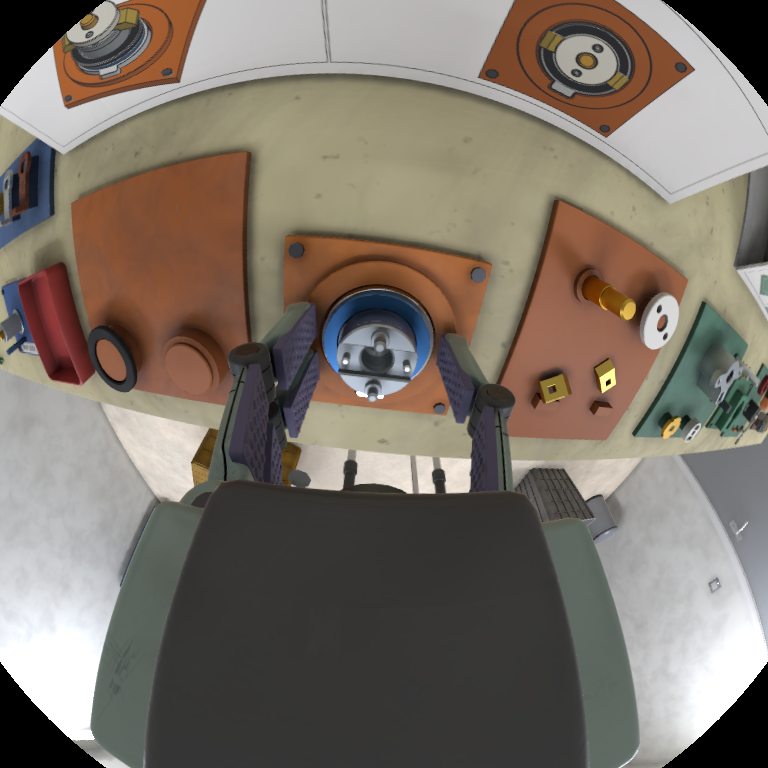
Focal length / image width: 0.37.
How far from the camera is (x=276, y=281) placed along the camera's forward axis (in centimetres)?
13.9

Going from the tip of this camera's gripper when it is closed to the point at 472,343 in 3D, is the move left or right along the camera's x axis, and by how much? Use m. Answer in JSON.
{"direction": "right", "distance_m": 0.055}

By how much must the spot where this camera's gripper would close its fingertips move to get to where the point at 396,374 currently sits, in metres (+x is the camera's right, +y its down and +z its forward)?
(0.009, 0.006, 0.005)

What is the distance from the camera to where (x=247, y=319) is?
14.7cm

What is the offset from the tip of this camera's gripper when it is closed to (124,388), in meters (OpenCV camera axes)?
(-0.193, 0.014, 0.020)

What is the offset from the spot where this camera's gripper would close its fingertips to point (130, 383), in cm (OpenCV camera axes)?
(-18.1, 1.0, 1.8)

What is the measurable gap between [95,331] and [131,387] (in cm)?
5.1

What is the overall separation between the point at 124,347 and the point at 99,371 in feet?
0.167

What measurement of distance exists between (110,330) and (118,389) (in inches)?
2.05

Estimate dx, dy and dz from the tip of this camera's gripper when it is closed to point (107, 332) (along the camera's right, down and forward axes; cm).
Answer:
(-18.3, -2.4, -0.6)

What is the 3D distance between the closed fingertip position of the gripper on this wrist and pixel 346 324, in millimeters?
25

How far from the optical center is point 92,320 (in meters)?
0.136

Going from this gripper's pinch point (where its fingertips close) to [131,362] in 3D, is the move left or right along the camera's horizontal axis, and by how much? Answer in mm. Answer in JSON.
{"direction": "left", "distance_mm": 169}

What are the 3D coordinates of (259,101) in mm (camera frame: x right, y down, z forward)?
(-61, -138, 81)

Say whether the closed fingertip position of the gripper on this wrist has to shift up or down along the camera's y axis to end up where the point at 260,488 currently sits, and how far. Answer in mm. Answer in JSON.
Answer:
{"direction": "down", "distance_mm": 20}

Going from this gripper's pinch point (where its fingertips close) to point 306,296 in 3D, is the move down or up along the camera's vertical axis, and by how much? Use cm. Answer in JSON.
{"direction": "up", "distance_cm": 3.4}

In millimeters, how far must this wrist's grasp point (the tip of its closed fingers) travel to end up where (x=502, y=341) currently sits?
80

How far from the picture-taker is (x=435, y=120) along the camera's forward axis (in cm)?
9.1

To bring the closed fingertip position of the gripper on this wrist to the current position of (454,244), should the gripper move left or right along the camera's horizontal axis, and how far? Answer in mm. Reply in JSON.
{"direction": "right", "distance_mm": 38}

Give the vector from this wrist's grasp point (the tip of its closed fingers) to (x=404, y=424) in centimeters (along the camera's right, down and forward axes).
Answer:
(1.7, 3.9, 6.4)
